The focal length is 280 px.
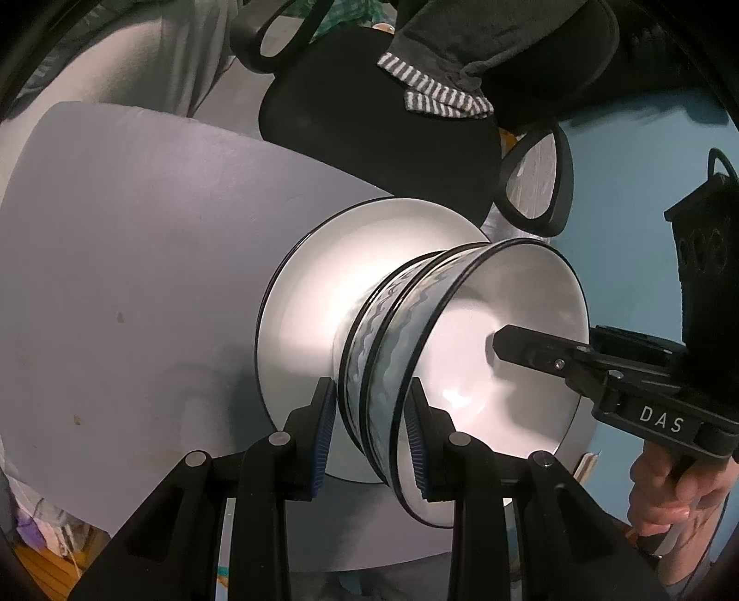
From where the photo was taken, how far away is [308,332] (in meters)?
0.150

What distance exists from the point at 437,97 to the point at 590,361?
0.520 meters

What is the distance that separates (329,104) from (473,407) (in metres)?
0.443

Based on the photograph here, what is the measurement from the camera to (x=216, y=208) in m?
0.139

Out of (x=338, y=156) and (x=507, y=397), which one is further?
(x=338, y=156)

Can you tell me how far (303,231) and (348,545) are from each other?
29.8 centimetres

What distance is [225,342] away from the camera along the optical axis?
0.153 meters

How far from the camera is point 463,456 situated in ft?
0.214

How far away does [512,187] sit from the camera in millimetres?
825

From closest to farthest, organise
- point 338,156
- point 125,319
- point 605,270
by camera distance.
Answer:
point 125,319
point 338,156
point 605,270

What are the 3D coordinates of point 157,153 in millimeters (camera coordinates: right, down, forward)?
(-127, -95, 115)

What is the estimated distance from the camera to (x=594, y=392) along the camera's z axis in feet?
0.303

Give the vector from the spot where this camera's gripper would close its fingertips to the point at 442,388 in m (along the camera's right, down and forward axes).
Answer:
(0.042, 0.009, 0.023)

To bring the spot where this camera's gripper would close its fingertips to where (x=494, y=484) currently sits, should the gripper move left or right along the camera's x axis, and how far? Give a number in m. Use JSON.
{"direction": "right", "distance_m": 0.030}

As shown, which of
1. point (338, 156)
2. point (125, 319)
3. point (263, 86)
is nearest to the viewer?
point (125, 319)

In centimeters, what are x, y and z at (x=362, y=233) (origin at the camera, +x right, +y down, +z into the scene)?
(-0.3, -4.4, 15.7)

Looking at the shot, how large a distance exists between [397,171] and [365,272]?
32.9 centimetres

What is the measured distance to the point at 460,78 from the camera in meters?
0.393

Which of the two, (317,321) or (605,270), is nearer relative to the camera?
(317,321)

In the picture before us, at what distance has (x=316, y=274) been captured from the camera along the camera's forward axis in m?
0.149

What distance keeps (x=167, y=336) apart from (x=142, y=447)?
0.090 meters

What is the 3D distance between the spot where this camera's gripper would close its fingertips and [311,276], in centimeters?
6.4

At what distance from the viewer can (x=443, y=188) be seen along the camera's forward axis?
0.452 meters

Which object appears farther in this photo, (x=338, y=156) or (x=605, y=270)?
(x=605, y=270)

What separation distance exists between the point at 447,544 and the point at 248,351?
1.268 ft

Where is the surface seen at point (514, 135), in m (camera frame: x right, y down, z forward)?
(0.412, -0.495, 0.605)

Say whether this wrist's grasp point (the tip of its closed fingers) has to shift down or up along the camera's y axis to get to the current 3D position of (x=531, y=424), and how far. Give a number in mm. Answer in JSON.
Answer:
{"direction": "down", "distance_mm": 31}
